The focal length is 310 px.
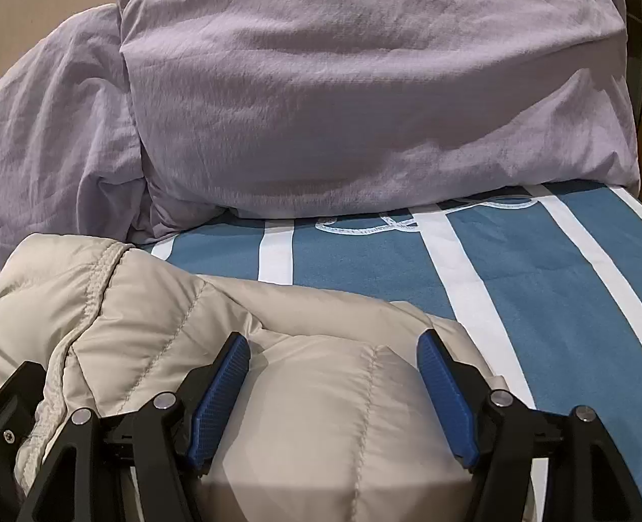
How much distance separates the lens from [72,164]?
0.245 meters

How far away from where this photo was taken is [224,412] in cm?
8.1

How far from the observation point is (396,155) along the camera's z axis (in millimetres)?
229

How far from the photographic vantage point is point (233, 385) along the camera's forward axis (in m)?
0.091

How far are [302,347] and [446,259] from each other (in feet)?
0.471

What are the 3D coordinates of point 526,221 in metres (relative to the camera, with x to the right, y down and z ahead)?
(0.174, -0.033, 0.223)

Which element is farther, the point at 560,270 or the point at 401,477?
the point at 560,270

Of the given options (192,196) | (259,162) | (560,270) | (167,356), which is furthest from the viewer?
(192,196)

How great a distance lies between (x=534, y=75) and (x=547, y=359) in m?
0.236

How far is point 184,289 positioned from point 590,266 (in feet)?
0.877

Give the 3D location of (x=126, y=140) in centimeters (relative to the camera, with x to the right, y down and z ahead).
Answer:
(-19.3, -11.7, 24.8)

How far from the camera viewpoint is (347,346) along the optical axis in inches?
4.31

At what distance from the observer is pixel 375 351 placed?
0.108 metres

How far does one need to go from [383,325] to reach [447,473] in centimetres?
6.8

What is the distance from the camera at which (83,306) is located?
0.323 ft

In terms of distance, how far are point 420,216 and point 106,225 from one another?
0.327 m

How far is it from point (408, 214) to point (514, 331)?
0.444 feet

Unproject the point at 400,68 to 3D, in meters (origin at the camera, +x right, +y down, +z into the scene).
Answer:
(0.055, -0.137, 0.188)

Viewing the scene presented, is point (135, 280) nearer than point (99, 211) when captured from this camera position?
Yes

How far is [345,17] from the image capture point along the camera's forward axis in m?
0.173

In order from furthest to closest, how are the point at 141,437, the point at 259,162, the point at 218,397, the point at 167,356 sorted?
the point at 259,162
the point at 167,356
the point at 218,397
the point at 141,437

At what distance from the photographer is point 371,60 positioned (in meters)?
0.189

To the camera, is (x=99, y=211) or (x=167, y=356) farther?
(x=99, y=211)
